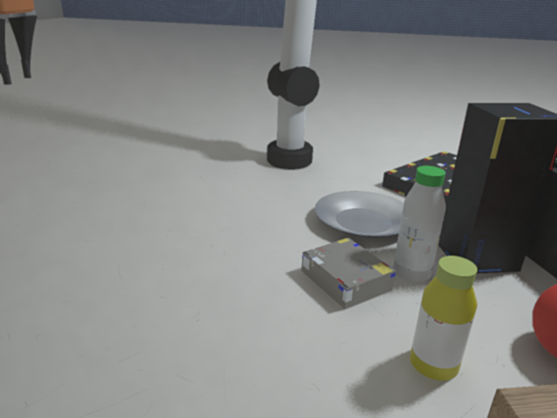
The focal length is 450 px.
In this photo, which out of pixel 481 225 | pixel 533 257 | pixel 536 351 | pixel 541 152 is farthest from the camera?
pixel 533 257

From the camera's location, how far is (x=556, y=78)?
1.838m

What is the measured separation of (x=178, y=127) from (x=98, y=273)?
60.4 cm

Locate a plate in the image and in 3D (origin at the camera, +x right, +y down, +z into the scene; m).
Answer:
(361, 212), at (0.126, 0.006, 0.689)

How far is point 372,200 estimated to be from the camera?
71.0cm

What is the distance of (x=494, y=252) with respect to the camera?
1.789ft

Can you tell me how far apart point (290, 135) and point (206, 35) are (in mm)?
2365

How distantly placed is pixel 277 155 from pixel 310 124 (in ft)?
1.060

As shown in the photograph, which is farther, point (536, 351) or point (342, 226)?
point (342, 226)

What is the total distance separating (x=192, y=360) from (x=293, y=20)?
57.5 cm

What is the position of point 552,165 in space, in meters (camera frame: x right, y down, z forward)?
(0.302, -0.048, 0.501)

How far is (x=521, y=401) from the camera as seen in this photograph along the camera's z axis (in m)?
0.343

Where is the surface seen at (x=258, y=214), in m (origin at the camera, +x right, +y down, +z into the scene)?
(-0.031, 0.009, 0.683)

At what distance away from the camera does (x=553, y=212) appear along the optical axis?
55.0 cm

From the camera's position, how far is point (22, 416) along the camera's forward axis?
1.175 feet

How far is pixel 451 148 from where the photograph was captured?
993 millimetres

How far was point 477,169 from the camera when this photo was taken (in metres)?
0.515
